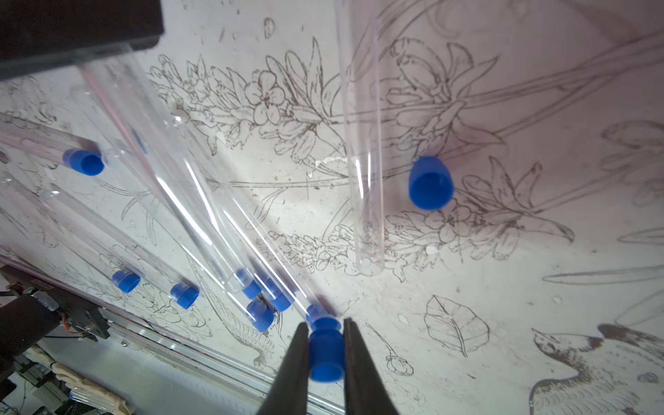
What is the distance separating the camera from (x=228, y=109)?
11.9 centimetres

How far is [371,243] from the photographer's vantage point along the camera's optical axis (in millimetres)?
126

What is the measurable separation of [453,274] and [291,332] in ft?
0.460

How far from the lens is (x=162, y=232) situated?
18.9 centimetres

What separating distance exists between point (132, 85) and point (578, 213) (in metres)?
0.221

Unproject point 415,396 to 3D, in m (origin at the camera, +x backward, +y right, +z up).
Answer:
(-0.183, 0.070, -0.142)

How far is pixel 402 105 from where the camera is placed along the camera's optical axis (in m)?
0.093

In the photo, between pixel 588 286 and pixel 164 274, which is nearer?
pixel 588 286

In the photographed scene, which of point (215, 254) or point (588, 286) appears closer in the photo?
point (588, 286)

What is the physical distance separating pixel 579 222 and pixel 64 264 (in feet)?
1.589

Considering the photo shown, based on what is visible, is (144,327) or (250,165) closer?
(250,165)

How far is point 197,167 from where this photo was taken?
5.57 inches

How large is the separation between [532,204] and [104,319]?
1.645ft

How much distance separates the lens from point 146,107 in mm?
135

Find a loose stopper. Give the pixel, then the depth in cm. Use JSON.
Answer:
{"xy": [431, 183], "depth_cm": 8.5}

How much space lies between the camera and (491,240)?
0.107 meters

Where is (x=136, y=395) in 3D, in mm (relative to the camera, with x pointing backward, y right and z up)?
(-505, -411, -389)

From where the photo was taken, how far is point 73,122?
162 millimetres
